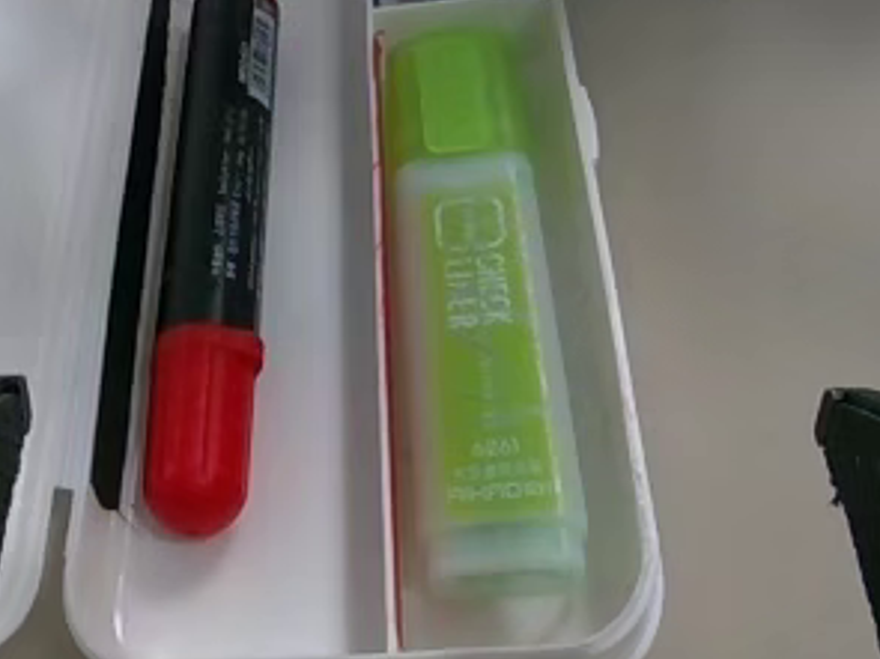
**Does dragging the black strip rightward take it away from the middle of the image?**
no

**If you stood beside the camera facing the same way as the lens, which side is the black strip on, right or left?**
left

